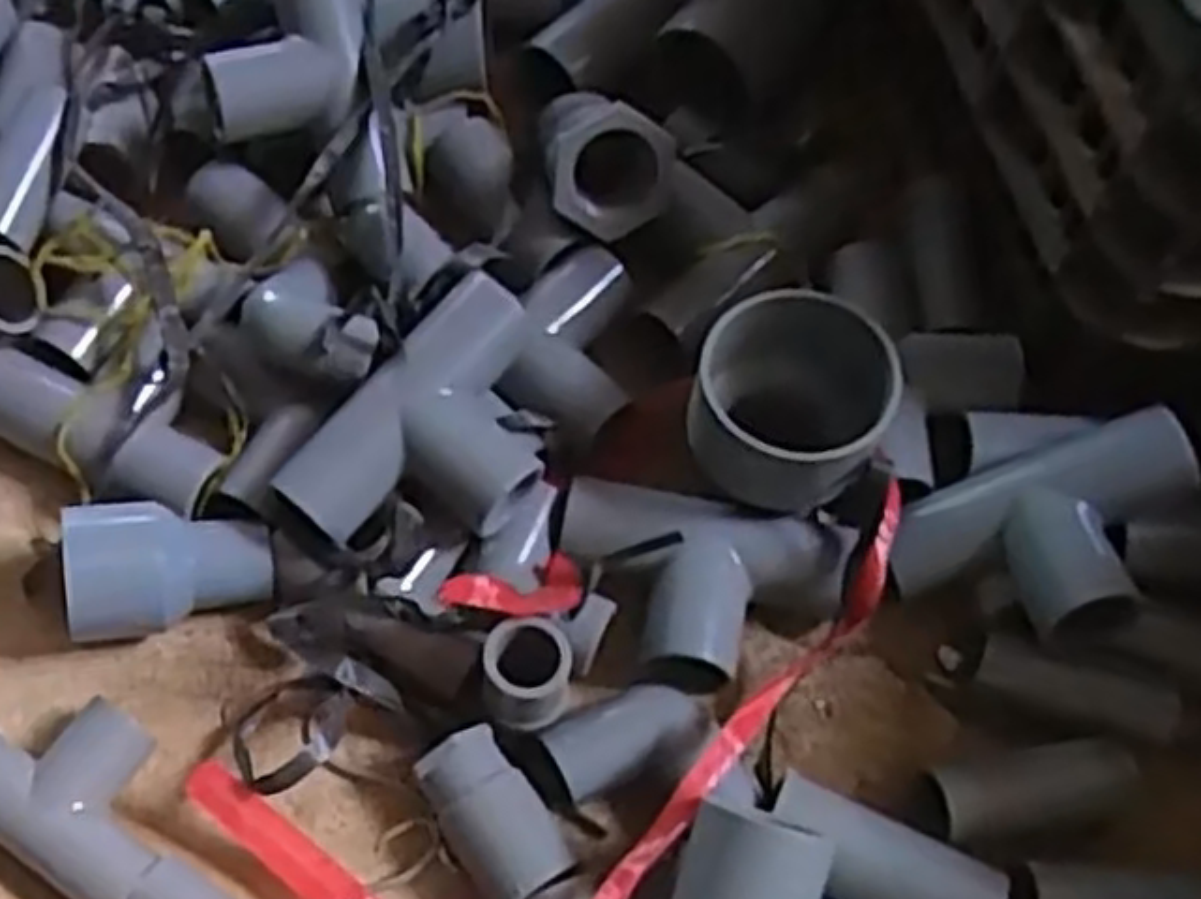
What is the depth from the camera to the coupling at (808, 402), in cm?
44.3
